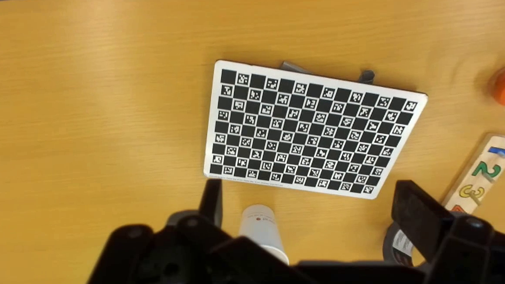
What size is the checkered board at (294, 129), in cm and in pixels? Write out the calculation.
Physical size ≈ 29.7 cm
Endpoints: (209, 117), (402, 146)
Apparent size = √((402 - 209)² + (146 - 117)²) = 195 px
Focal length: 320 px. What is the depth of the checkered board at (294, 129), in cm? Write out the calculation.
Depth = focal length × physical size / apparent size = 320 × 29.7 / 195 = 48.7 cm
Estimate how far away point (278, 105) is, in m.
0.457
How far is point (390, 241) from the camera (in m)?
0.579
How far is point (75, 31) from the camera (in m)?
0.423
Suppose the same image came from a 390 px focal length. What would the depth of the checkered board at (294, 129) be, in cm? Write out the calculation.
Depth = focal length × physical size / apparent size = 390 × 29.7 / 195 = 59.4 cm
